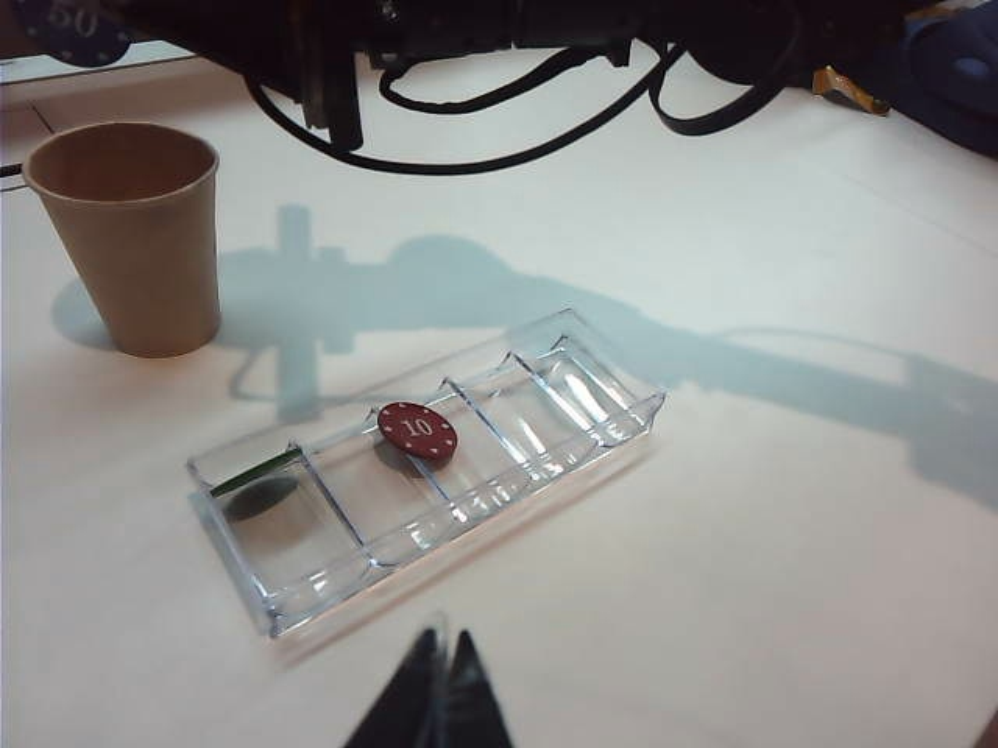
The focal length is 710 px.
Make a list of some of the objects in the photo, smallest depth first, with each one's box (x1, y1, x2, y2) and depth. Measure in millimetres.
brown paper cup: [23, 123, 220, 357], 287 mm
clear plastic tray: [189, 310, 664, 637], 295 mm
red poker chip: [377, 402, 458, 460], 328 mm

